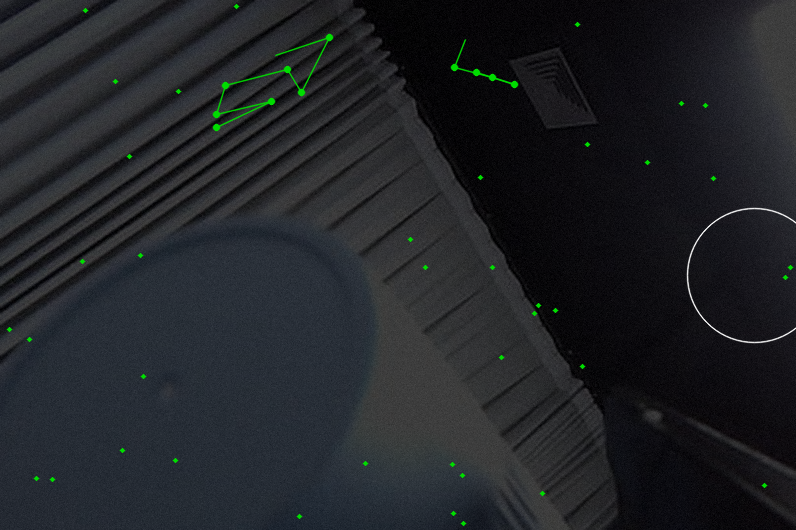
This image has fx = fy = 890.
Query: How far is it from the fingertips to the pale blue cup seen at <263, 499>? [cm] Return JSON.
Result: {"value_cm": 4.5}
